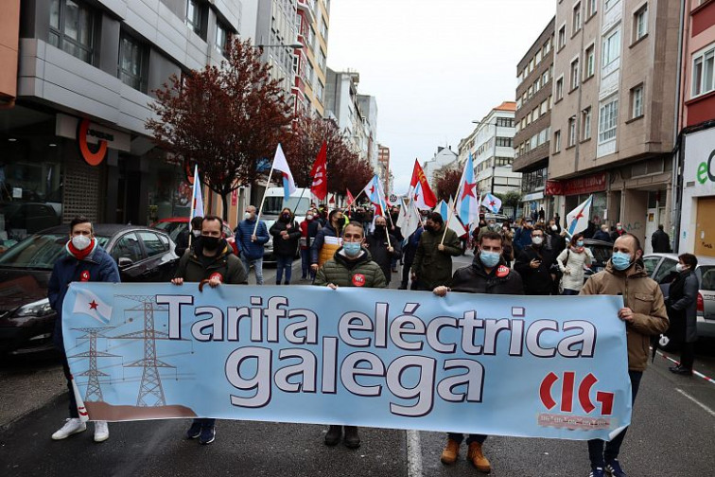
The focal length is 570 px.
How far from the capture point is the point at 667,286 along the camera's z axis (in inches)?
353

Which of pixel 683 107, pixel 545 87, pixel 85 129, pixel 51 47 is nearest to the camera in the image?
pixel 51 47

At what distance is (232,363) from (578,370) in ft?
8.55

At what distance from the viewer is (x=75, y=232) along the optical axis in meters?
4.54

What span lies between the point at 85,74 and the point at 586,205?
43.9 feet

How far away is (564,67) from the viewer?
115ft

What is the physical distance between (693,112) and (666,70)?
2.91 meters

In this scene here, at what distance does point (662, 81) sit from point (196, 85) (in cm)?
1715

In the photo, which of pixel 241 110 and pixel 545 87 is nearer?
pixel 241 110

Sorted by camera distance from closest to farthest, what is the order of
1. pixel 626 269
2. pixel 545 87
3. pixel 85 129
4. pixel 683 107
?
pixel 626 269, pixel 85 129, pixel 683 107, pixel 545 87

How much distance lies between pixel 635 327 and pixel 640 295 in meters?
0.24

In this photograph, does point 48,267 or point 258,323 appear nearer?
point 258,323

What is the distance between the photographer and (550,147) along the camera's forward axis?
121 feet

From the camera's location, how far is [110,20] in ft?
55.2

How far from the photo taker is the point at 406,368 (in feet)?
14.1

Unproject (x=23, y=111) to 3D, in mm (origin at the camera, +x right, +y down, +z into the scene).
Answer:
(-8401, -3196, 14258)

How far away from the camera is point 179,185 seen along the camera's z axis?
24328 millimetres

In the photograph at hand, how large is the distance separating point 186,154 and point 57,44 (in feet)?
15.5

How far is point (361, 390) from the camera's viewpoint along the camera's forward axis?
4.33 meters

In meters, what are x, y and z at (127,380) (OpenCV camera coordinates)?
(-1.80, 1.11, 4.43)

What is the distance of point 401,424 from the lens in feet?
13.9

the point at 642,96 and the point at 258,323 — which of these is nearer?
the point at 258,323

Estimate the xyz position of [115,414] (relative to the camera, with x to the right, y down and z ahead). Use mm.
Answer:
(-1871, 1359, 4395)
